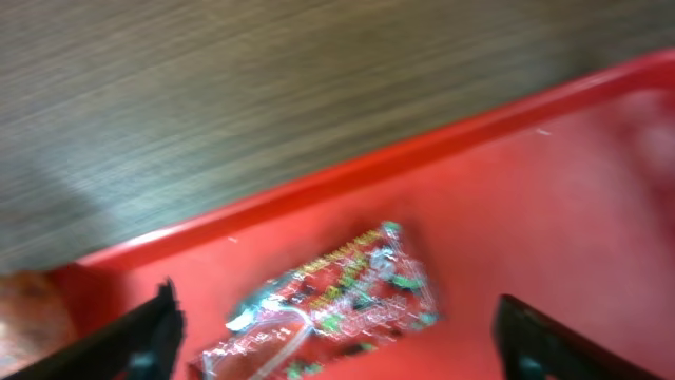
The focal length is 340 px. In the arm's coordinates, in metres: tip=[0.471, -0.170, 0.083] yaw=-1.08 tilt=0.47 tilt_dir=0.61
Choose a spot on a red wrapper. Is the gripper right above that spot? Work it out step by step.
Red wrapper: at (341, 306)
Going straight down, the gripper lands at: (345, 257)
Error right in the image ~ -0.002 m
Error up in the image ~ -0.025 m
Image right, in the arm's axes = (cos(yaw), sin(yaw)) = (cos(-1.08), sin(-1.08)) = (0.471, -0.882)
Image up, in the arm's axes = (-sin(yaw), cos(yaw)) = (0.882, 0.471)
Move = error right * image right + error up * image up = -0.002 * (0.471, -0.882) + (-0.025) * (0.882, 0.471) = (-0.023, -0.010) m
New position = tip + move = (0.471, -0.170) + (-0.023, -0.010) = (0.448, -0.180) m
Length of the move = sqrt((-0.023)**2 + (-0.010)**2) = 0.025 m
Lined up (within 0.02 m)? 0.025 >= 0.02, so no
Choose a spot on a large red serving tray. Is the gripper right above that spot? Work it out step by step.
Large red serving tray: at (525, 193)
Going straight down, the gripper lands at: (345, 257)
Error right in the image ~ 0.095 m
Error up in the image ~ 0.035 m
Image right, in the arm's axes = (cos(yaw), sin(yaw)) = (cos(-1.08), sin(-1.08)) = (0.471, -0.882)
Image up, in the arm's axes = (-sin(yaw), cos(yaw)) = (0.882, 0.471)
Move = error right * image right + error up * image up = 0.095 * (0.471, -0.882) + 0.035 * (0.882, 0.471) = (0.076, -0.067) m
New position = tip + move = (0.471, -0.170) + (0.076, -0.067) = (0.547, -0.237) m
Length of the move = sqrt(0.076**2 + (-0.067)**2) = 0.101 m
Lined up (within 0.02 m)? 0.101 >= 0.02, so no
